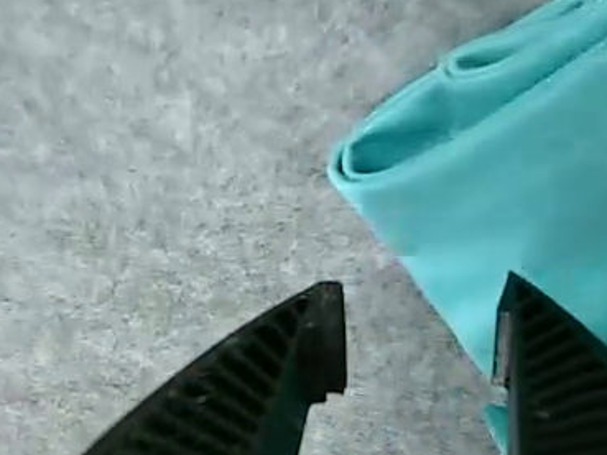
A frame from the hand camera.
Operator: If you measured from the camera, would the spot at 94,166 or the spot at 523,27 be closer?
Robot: spot at 523,27
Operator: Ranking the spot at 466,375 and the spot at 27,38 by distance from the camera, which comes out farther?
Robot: spot at 466,375
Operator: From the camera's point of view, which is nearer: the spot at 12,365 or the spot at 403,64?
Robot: spot at 403,64
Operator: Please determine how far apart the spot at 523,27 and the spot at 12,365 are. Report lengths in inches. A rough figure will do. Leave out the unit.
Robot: 5
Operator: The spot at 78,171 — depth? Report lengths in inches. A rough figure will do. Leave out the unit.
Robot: 6
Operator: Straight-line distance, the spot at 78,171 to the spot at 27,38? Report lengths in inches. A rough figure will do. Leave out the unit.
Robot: 1
